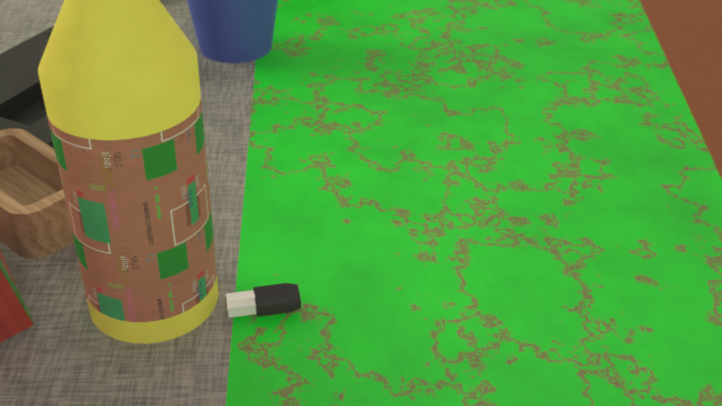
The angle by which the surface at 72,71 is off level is 62 deg.
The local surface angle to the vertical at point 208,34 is 9 deg.
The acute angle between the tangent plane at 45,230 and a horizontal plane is 90 deg.
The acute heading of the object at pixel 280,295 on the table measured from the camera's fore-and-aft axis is 75 deg.
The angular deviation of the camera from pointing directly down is 54 deg.
